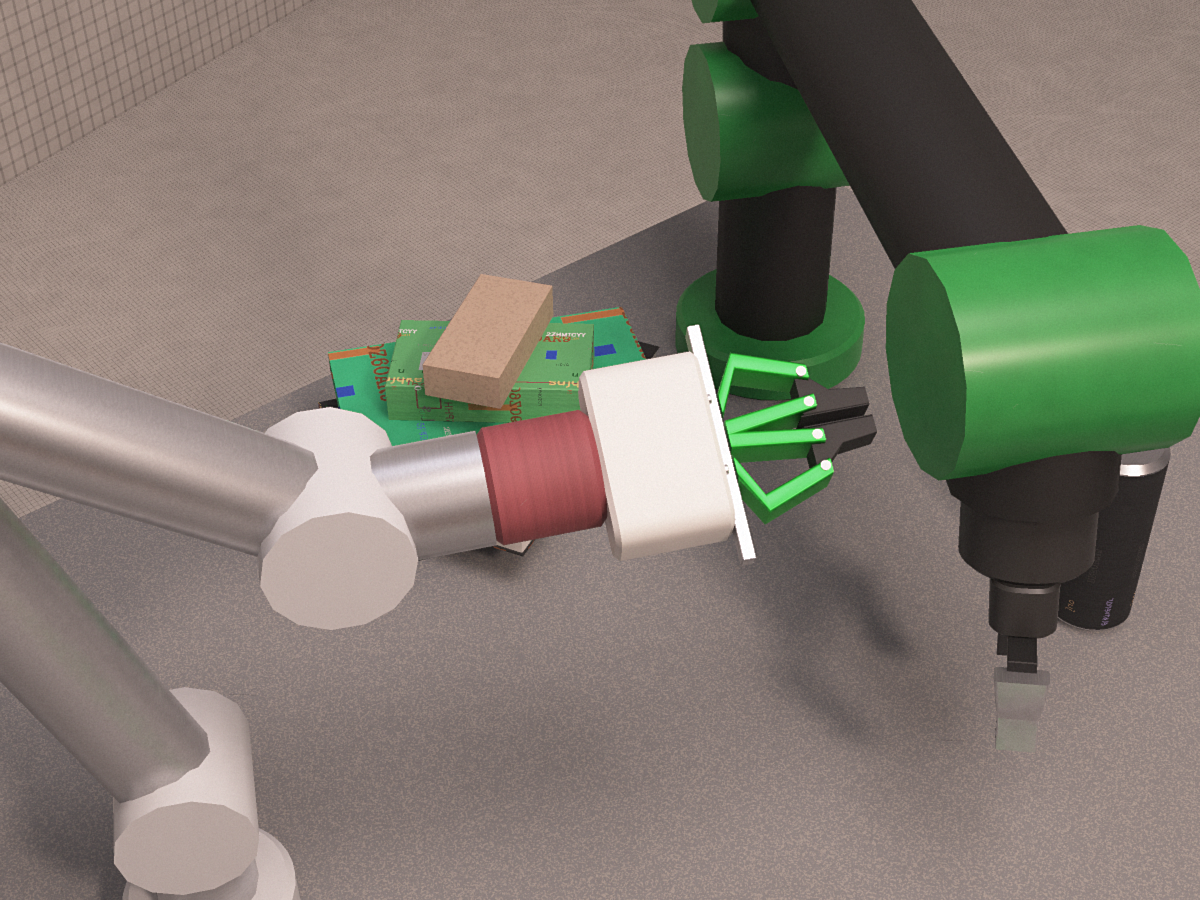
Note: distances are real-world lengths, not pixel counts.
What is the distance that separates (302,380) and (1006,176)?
204.2 cm

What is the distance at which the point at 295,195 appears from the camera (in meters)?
3.220

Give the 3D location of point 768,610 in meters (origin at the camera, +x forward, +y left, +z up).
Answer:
(1.092, -0.106, -0.101)

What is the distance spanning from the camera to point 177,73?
3.569 m

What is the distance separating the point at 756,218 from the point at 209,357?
1798 mm

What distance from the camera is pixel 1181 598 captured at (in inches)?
43.16

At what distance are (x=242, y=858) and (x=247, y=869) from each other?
4.6 cm

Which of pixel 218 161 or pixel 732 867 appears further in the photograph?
pixel 218 161

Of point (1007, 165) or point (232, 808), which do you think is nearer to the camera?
point (232, 808)

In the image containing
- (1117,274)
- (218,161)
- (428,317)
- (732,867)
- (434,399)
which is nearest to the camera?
(1117,274)

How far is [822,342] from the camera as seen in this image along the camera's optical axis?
1.254 meters

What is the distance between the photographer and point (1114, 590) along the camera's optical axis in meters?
1.048

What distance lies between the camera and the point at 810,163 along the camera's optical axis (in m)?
1.152

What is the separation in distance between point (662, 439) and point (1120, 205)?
2607 millimetres

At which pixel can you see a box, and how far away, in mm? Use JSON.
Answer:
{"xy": [488, 341], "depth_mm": 1109}

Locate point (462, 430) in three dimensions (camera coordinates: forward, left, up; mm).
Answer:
(1127, 90, 13)

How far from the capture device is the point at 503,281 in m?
1.162

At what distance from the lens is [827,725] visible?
101.8cm
